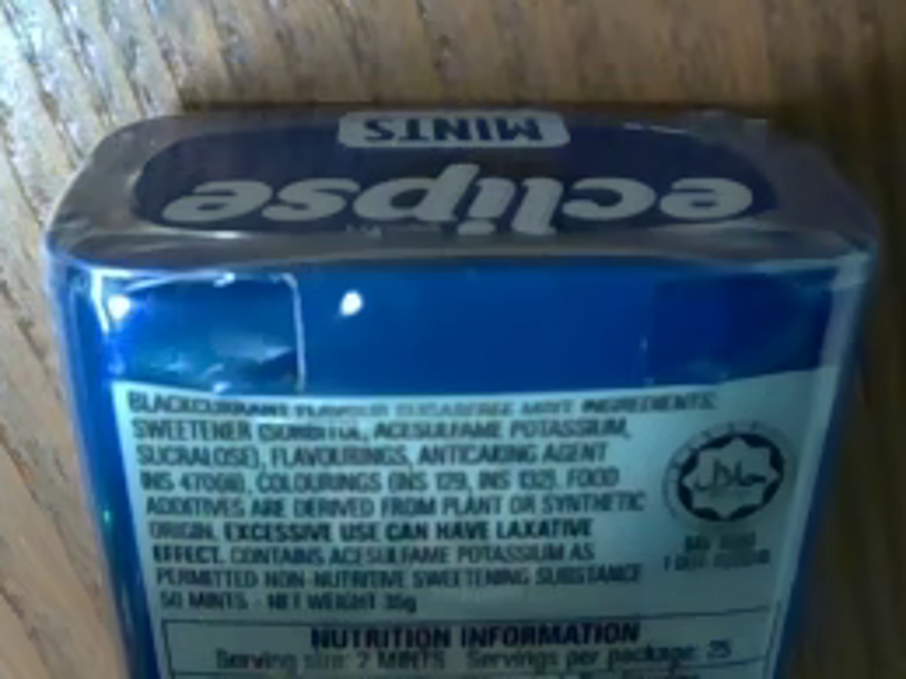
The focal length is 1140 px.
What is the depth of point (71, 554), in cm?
8.5
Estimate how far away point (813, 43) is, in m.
0.067
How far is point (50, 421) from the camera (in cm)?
7.9
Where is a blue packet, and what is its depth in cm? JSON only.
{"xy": [466, 334], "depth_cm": 5.5}
